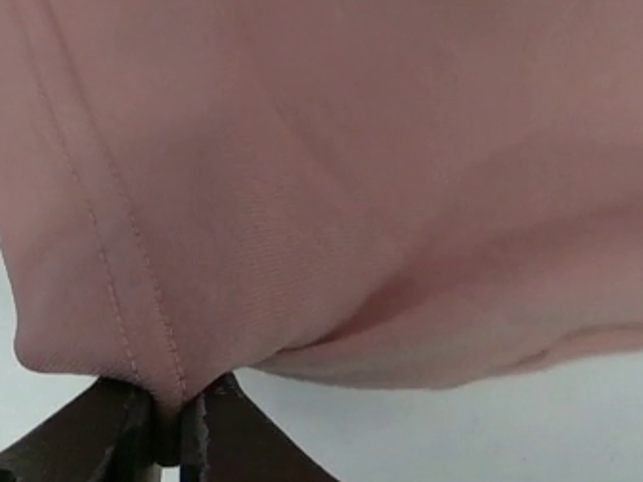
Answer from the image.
- nearer the camera, the spot at pixel (487,163) or the spot at pixel (588,461): the spot at pixel (487,163)
- the spot at pixel (356,155) depth (from camera): 7.3 inches
- closer to viewer the spot at pixel (71,274) vs the spot at pixel (481,205): the spot at pixel (71,274)
- camera range to the spot at pixel (590,176): 8.1 inches
- the spot at pixel (513,381) z distance from camera: 9.2 inches
